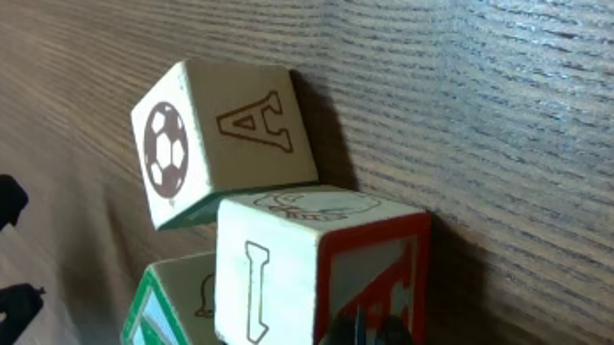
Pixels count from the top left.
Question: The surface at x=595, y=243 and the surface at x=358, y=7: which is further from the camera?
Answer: The surface at x=358, y=7.

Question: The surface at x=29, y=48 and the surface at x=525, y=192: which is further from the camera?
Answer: The surface at x=29, y=48.

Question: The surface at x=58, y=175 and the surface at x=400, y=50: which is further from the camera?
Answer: The surface at x=58, y=175.

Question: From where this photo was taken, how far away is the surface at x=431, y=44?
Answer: 0.108 metres.

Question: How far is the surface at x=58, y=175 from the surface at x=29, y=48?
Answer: 0.076 metres.

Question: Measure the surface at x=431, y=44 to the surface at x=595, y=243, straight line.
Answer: 0.047 metres.

